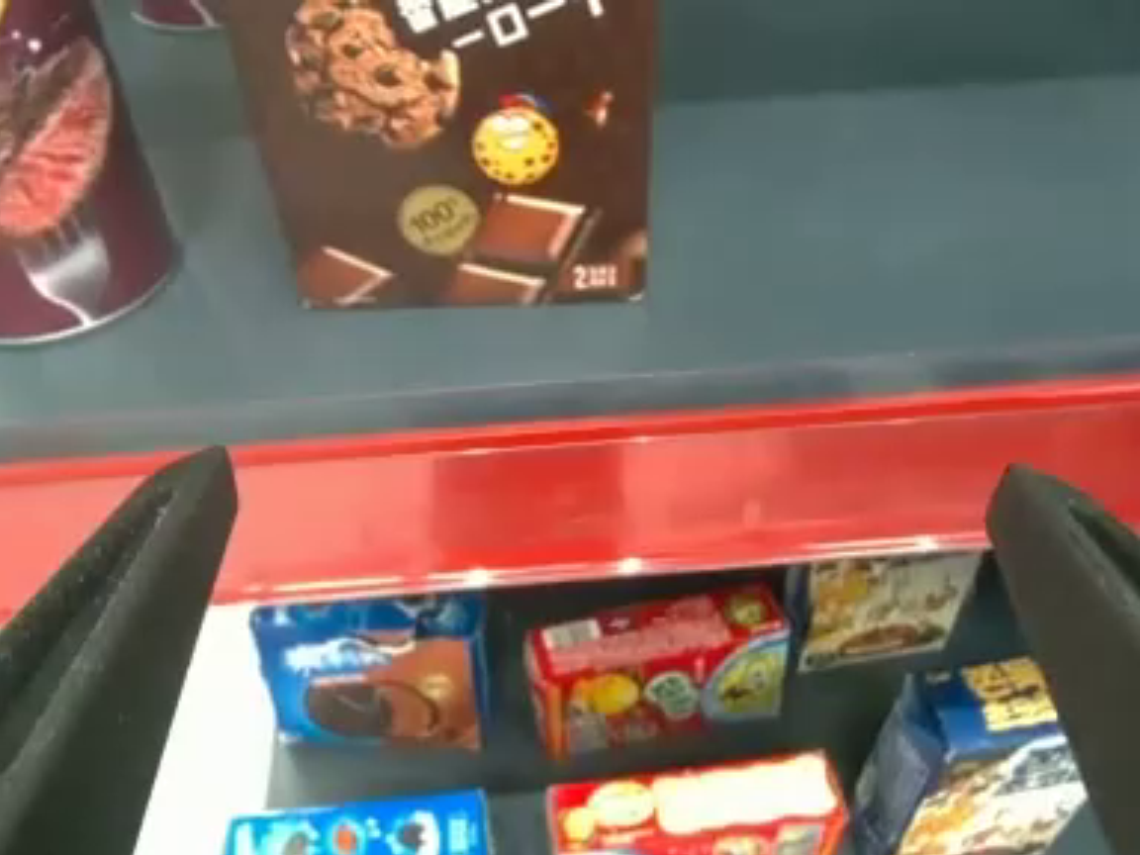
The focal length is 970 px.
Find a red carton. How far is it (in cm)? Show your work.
Pixel: (716, 832)
Edge pixels: (556, 854), (847, 816)
Span in the image = √((847 − 556)² + (854 − 816)²) = 293 px
Actual span ≈ 16.2 cm
Distance = focal length × actual span / span in the image = 970 × 16.2 / 293 = 53.6 cm
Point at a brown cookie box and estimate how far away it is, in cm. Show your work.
Pixel: (437, 218)
Edge pixels: (262, 154), (648, 154)
Span in the image = 648 − 262 = 386 px
Actual span ≈ 9.7 cm
Distance = focal length × actual span / span in the image = 970 × 9.7 / 386 = 24.4 cm
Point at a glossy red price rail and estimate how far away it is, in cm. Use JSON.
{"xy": [589, 500], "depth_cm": 25.5}
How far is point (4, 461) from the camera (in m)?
0.251
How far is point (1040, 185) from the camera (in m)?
0.299
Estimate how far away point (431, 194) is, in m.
0.251
